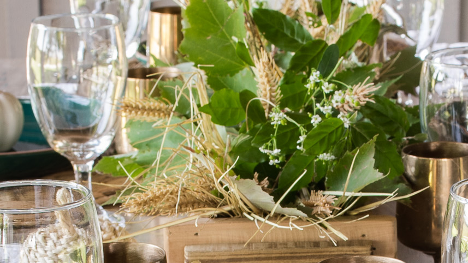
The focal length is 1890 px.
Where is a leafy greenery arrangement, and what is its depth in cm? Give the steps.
Location: (270, 112)
Edges: (98, 168), (417, 63)
Apparent size = √((417 − 98)² + (168 − 63)²) = 336 px
True size ≈ 25.9 cm
Depth = focal length × true size / apparent size = 1890 × 25.9 / 336 = 145.7 cm
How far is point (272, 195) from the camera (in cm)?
144.9
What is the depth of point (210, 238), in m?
1.42
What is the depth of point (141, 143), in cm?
156.5
